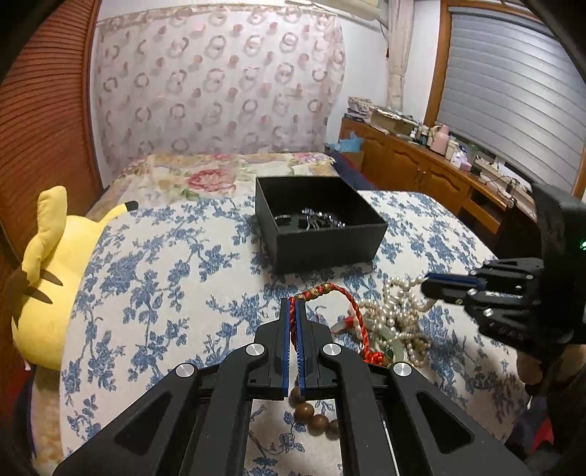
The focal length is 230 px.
Operator: What depth would a depth sensor at the camera report for the point at column 155, row 123, in m?
Robot: 1.47
Operator: is the point at column 174, row 340 nearer to camera compared to the point at column 289, row 159
Reply YES or NO.
Robot: YES
Operator: Between the point at column 304, row 110 and the point at column 254, row 235, which is at greater depth?
Robot: point at column 304, row 110
Operator: In this picture, how far from the camera is the point at column 368, row 64, in m?
Robot: 1.67
